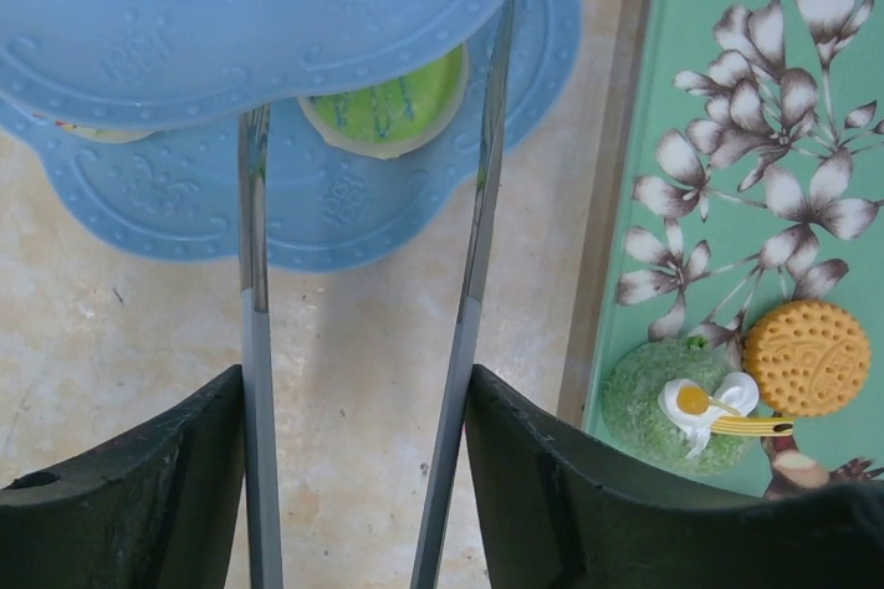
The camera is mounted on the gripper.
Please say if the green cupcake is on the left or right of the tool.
right
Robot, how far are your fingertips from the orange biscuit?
about 19.4 centimeters
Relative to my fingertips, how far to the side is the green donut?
right 0.9 centimeters
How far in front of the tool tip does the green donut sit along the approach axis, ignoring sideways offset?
about 10.7 centimeters
